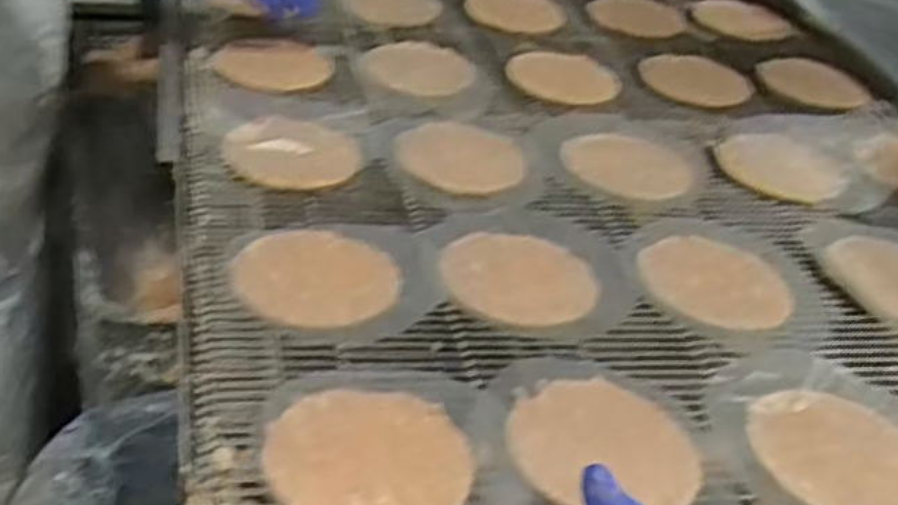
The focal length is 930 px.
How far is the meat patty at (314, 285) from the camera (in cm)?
50.5
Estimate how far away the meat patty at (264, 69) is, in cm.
70.5
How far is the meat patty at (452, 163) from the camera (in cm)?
62.2
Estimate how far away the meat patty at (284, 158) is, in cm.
60.3
